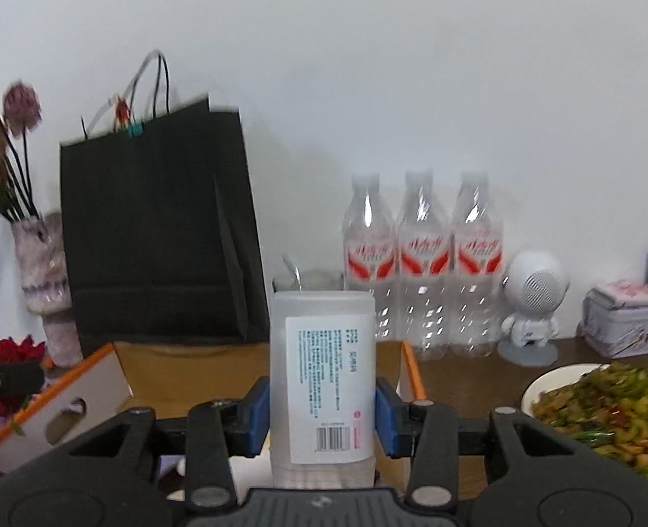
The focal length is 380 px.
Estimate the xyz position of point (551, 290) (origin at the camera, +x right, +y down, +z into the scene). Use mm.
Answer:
(263, 26, 377)

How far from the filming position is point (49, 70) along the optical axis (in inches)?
19.42

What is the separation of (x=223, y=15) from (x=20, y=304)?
0.697 m

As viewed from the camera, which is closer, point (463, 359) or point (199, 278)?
point (199, 278)

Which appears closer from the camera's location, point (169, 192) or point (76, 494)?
point (76, 494)

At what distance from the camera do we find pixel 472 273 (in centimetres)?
40.5

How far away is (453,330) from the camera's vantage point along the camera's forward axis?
0.439m

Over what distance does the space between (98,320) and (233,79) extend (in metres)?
0.369

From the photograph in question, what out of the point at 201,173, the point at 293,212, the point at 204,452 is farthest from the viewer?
the point at 293,212

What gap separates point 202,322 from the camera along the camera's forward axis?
406 mm

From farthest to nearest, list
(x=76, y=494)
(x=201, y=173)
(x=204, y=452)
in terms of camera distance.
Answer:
1. (x=201, y=173)
2. (x=204, y=452)
3. (x=76, y=494)

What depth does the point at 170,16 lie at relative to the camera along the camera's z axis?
0.447 m

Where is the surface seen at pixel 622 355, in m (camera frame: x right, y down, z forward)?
(0.387, 0.109, 0.363)

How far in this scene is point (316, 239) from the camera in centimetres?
49.0

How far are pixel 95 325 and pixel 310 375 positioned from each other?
1.440 ft

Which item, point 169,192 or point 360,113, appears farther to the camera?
point 360,113

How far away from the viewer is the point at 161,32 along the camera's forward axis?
1.492 feet

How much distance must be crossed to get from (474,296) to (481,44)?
32.4 cm

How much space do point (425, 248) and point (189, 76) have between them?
1.300 feet

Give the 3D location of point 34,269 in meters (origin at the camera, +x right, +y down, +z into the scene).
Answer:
(-0.422, -0.002, 0.432)

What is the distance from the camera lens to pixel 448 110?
1.393 feet

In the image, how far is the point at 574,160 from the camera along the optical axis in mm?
406

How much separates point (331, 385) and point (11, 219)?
1.958 ft
